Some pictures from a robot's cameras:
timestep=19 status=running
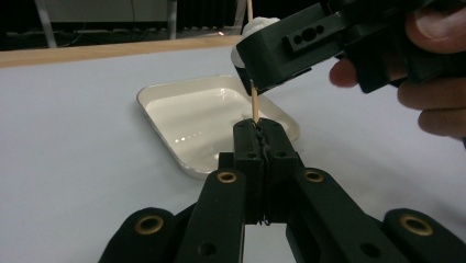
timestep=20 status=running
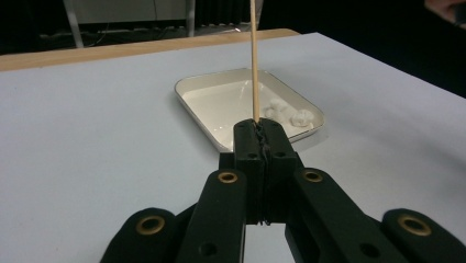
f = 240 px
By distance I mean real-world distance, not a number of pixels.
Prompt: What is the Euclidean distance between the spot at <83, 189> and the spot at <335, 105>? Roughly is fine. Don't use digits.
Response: Thirty-three centimetres.

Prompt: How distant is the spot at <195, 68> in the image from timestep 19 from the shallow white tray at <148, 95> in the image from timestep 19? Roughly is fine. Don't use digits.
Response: Twelve centimetres.

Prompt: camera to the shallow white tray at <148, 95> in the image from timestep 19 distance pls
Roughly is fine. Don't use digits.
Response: Twenty-eight centimetres.

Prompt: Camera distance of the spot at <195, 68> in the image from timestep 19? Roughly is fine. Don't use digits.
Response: Thirty-eight centimetres.

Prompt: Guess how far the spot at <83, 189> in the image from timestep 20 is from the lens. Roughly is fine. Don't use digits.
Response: Nineteen centimetres.

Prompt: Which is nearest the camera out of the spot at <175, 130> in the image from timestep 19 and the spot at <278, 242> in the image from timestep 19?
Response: The spot at <278, 242> in the image from timestep 19.

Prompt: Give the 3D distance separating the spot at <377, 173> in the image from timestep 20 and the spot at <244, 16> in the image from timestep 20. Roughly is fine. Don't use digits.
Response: Two hundred fifty-three centimetres.

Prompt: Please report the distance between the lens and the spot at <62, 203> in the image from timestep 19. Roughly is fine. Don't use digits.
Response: Eighteen centimetres.

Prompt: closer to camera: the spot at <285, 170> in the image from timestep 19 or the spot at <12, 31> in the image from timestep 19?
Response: The spot at <285, 170> in the image from timestep 19.

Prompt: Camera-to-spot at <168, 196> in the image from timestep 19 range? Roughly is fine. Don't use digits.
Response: Twenty centimetres.

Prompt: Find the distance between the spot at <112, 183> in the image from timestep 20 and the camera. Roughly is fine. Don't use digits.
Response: Twenty centimetres.

